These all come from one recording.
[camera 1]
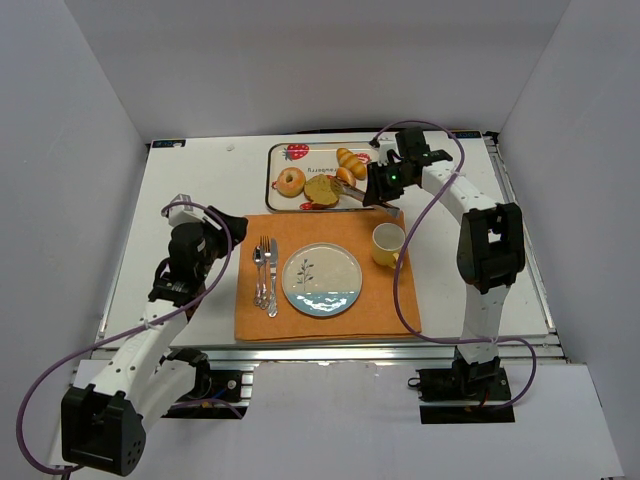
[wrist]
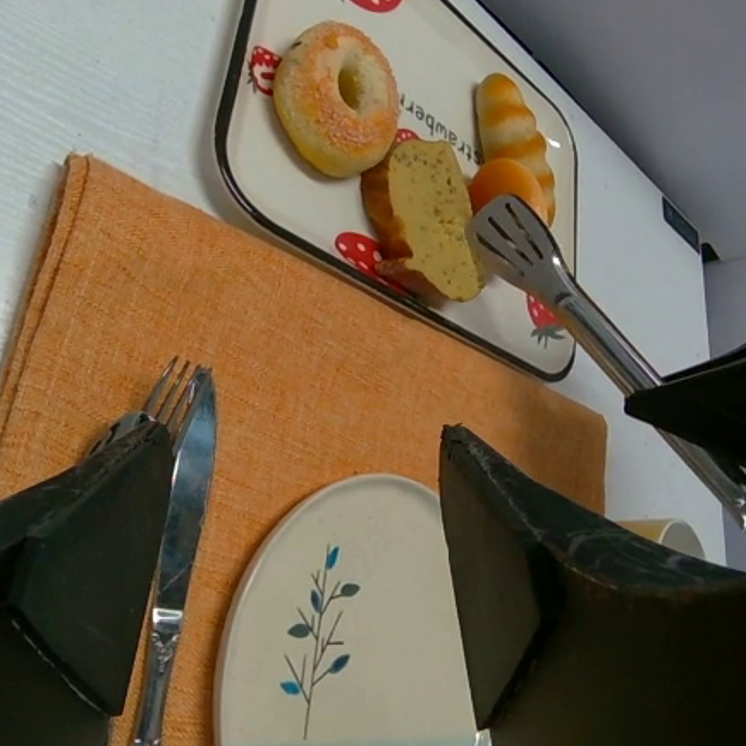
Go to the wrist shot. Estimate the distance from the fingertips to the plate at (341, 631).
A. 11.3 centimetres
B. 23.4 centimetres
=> B. 23.4 centimetres
